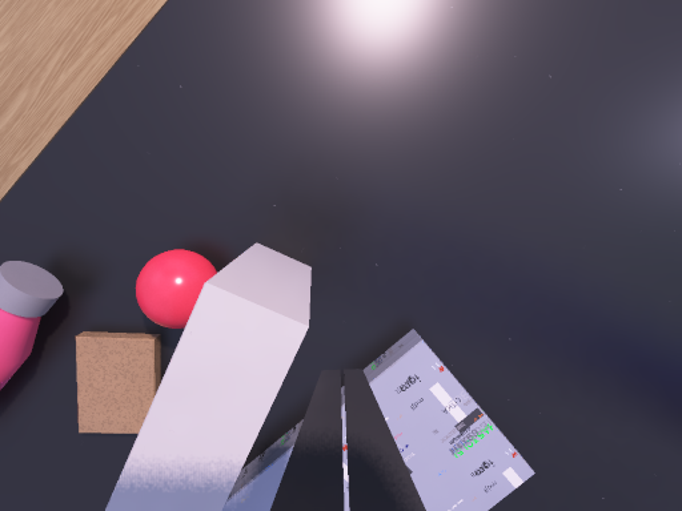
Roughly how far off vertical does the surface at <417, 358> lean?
90 degrees
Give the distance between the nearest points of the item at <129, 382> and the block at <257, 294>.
7 millimeters
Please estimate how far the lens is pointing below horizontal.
81 degrees
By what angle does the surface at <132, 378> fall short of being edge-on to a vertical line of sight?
90 degrees
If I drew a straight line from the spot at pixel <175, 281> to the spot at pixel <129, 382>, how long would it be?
83 millimeters
